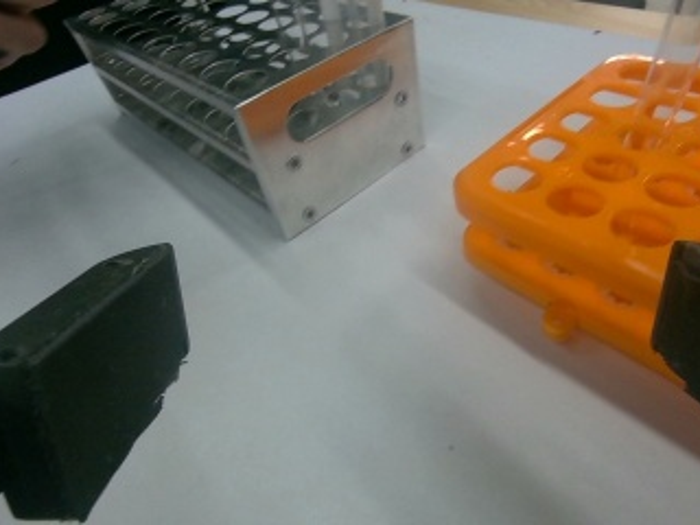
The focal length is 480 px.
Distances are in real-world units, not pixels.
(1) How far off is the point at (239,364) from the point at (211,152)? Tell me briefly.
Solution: About 13.1 centimeters, straight-line.
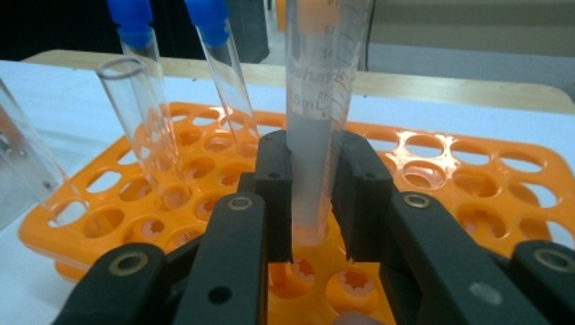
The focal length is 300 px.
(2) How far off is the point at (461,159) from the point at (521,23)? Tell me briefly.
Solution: About 140.0 centimeters, straight-line.
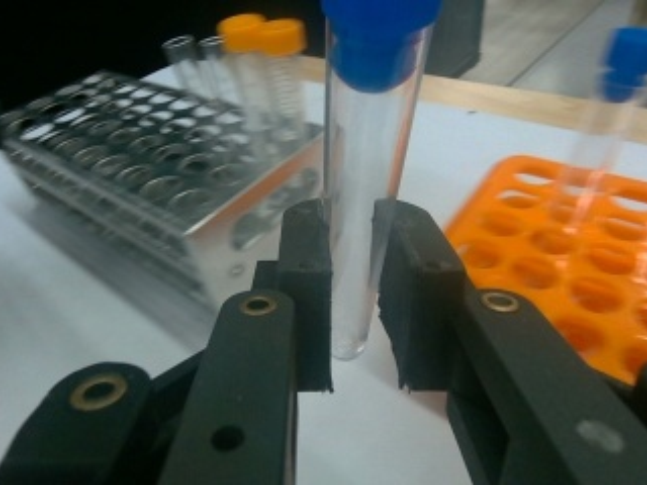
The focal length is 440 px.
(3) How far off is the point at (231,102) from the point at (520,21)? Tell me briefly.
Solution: About 282.9 centimeters, straight-line.
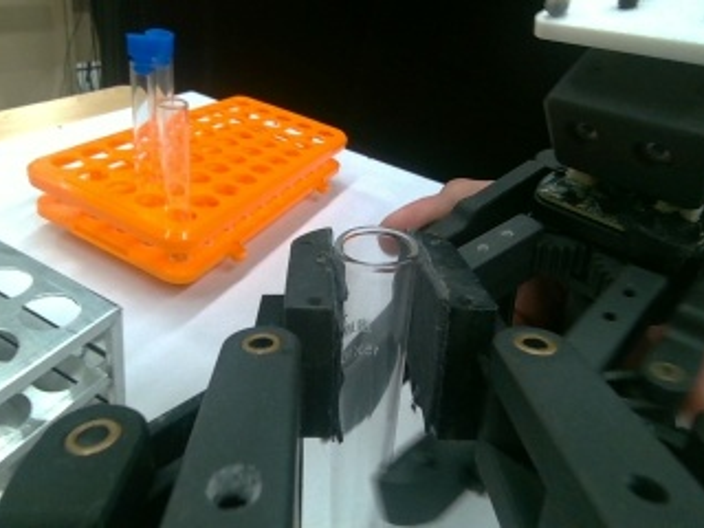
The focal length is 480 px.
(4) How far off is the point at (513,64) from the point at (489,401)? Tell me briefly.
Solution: About 102.7 centimeters, straight-line.
